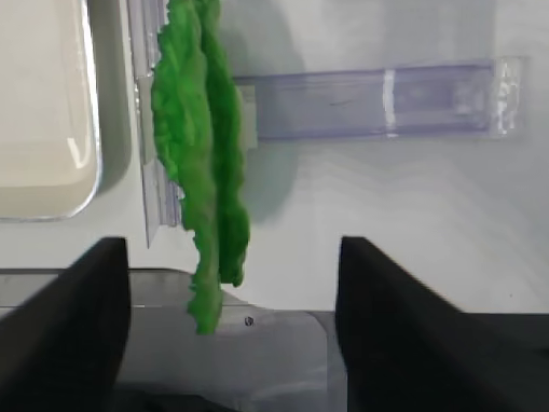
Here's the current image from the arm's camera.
the leaf at column 202, row 149 lateral position vs fingertips ... left 0.8 centimeters
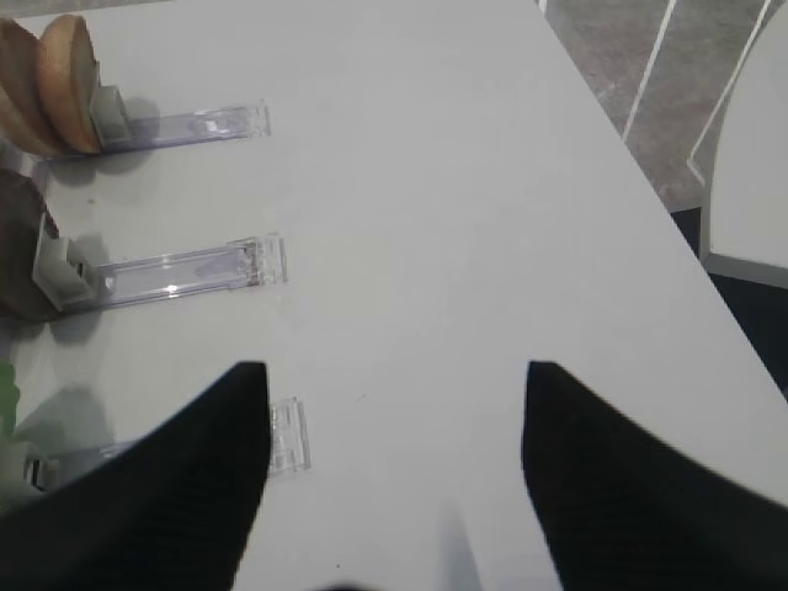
the patty at column 20, row 246 lateral position vs fingertips ... left 21.0 centimeters
